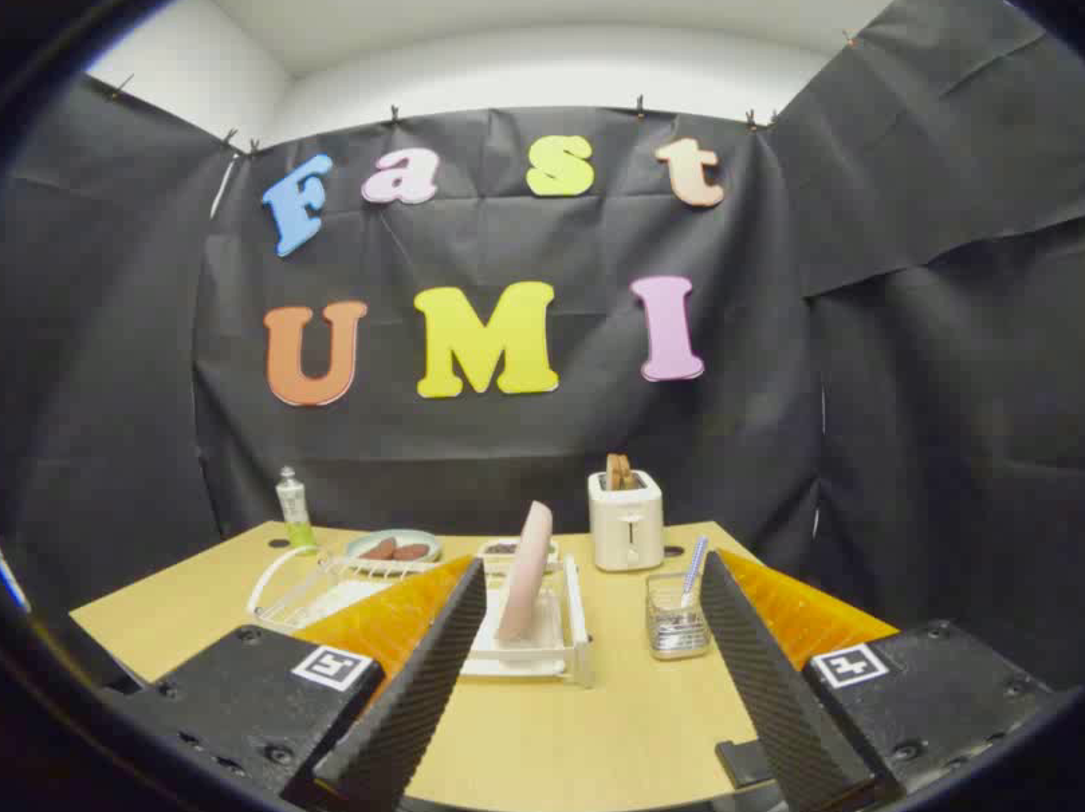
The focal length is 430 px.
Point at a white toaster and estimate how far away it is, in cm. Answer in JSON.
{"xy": [625, 519], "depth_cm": 70.7}
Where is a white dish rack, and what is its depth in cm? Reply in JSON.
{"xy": [535, 650], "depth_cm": 35.7}
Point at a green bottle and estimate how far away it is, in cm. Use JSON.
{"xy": [295, 509], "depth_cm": 69.1}
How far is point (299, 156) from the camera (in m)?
0.931
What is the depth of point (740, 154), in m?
1.131
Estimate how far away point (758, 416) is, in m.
1.095
